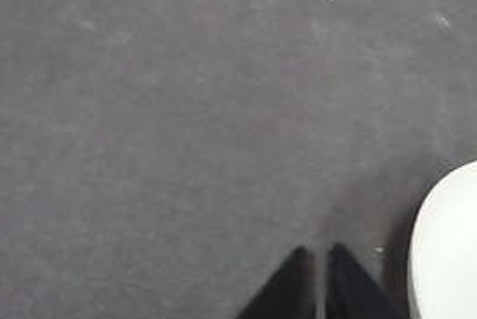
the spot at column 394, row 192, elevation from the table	0.0 cm
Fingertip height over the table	12.0 cm
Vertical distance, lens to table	20.6 cm
